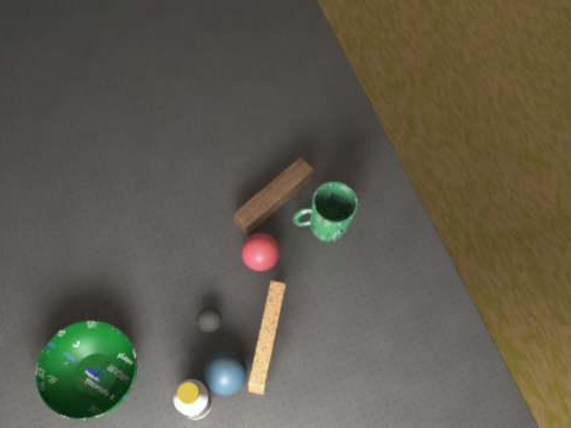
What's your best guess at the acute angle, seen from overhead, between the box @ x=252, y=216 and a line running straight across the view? Roughly 44°.
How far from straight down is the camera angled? Roughly 22°.
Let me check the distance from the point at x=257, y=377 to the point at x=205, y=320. Roughly 0.153 m.
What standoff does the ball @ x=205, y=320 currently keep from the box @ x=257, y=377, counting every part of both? Roughly 0.070 m.
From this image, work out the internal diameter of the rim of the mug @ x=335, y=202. Roughly 0.072 m.
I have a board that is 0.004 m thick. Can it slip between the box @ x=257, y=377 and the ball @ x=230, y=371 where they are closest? Yes.
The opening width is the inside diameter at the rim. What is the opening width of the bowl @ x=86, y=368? Roughly 0.148 m.
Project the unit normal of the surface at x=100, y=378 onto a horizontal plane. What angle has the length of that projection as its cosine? Roughly 90°.
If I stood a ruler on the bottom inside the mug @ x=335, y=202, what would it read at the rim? Roughly 0.098 m.
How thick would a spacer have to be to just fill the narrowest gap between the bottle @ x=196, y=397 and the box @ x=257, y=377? Roughly 0.062 m.
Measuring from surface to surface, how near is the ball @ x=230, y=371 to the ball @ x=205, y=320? Roughly 0.040 m.
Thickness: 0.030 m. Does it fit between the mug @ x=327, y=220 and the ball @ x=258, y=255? Yes.
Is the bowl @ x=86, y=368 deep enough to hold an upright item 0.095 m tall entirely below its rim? No.
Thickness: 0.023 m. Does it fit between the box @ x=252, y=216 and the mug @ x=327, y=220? Yes.
